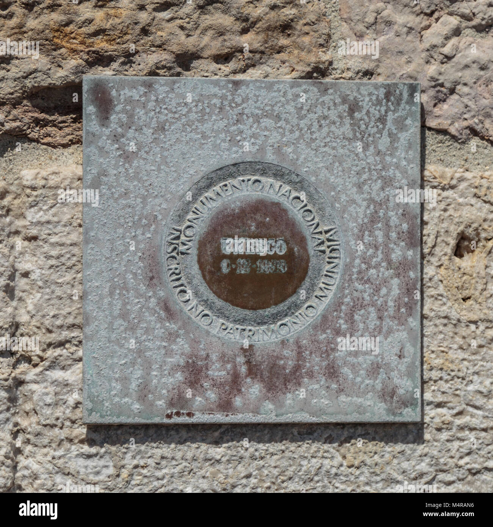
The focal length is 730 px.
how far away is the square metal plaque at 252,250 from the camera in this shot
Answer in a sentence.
The range from the camera to the square metal plaque at 252,250 is 108.3 cm.
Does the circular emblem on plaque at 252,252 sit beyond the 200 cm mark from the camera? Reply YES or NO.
NO
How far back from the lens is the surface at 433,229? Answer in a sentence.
Judging by eye, the surface at 433,229 is 111.3 cm from the camera.
